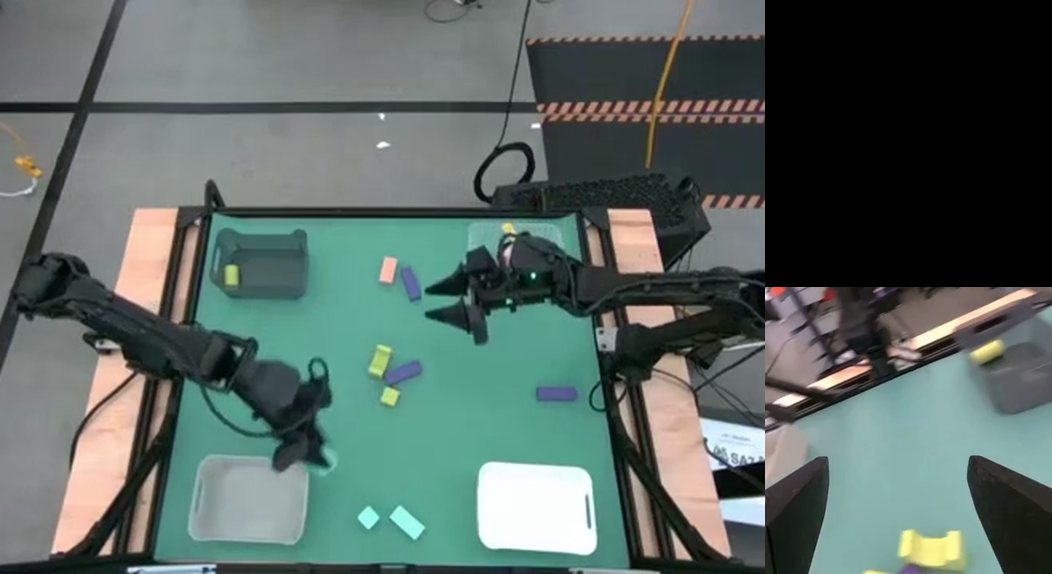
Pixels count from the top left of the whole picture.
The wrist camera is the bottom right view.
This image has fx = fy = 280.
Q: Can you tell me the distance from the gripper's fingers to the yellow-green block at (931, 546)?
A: Estimated at 22.3 centimetres.
